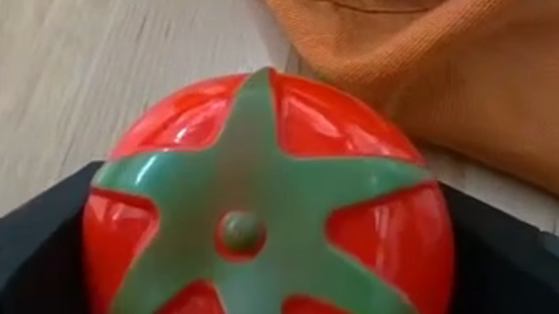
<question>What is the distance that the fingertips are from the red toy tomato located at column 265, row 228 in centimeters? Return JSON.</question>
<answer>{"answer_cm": 4.1}</answer>
